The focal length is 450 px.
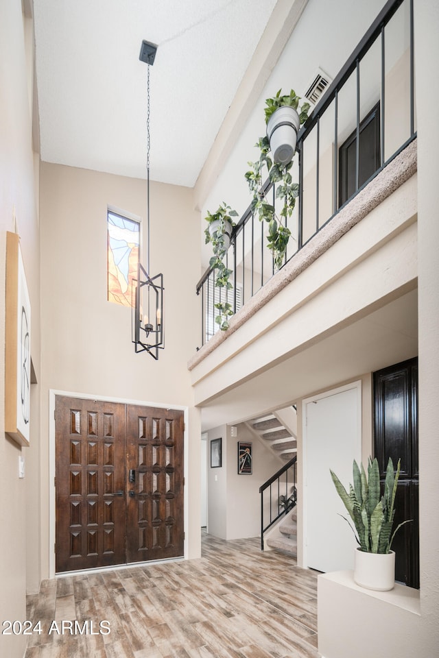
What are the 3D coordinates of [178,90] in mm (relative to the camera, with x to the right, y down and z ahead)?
(-450, -2590, 4824)

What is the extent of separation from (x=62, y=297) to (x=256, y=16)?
3.60m

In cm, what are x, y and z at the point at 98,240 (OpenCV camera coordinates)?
(-157, -114, 577)

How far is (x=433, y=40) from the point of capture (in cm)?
185

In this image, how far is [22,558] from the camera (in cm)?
273

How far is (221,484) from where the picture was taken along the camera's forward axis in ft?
26.4

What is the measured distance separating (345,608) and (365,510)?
1.68 ft

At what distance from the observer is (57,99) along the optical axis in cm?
486

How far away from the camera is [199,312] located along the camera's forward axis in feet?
21.3

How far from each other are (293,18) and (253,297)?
2422 millimetres

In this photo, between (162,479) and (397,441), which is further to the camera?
(162,479)

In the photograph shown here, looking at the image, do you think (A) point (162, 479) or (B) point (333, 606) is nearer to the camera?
(B) point (333, 606)

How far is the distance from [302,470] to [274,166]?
12.2 feet

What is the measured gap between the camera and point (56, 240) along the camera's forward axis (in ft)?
18.0

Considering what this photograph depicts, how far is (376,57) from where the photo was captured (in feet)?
13.7

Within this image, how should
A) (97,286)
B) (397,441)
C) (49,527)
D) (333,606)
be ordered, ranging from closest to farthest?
(333,606) → (397,441) → (49,527) → (97,286)

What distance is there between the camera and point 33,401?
4.63 meters

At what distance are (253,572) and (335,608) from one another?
2.90 meters

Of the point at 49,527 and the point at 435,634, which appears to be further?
the point at 49,527

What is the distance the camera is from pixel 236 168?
5.74m

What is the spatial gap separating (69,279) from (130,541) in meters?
3.21

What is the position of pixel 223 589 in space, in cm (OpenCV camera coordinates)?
(4, 253, 432)

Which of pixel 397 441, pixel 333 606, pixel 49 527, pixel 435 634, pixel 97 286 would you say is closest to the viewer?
pixel 435 634
